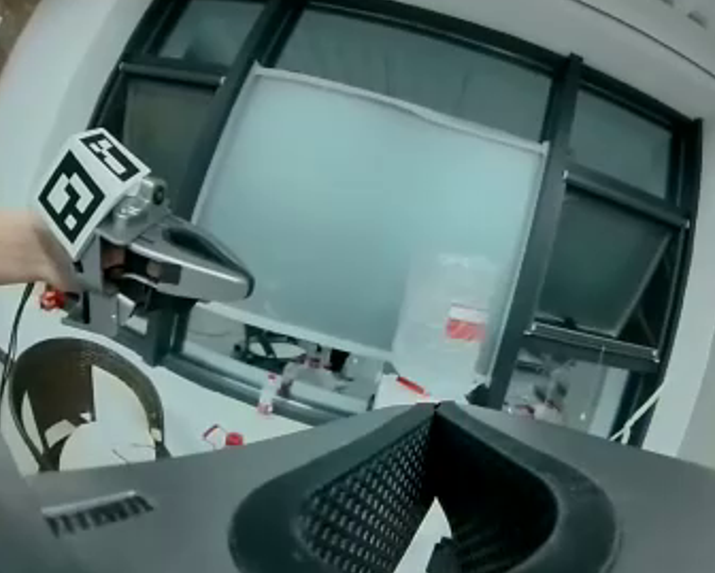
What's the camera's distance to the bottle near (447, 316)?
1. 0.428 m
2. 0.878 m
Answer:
2
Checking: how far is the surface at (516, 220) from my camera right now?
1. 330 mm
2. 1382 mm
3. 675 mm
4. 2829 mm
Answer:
2
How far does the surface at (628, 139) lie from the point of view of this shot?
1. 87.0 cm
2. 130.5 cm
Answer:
2
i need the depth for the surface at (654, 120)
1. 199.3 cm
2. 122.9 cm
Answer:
2
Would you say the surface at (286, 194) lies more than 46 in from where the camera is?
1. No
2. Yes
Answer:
2
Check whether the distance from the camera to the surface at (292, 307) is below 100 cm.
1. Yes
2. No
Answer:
2
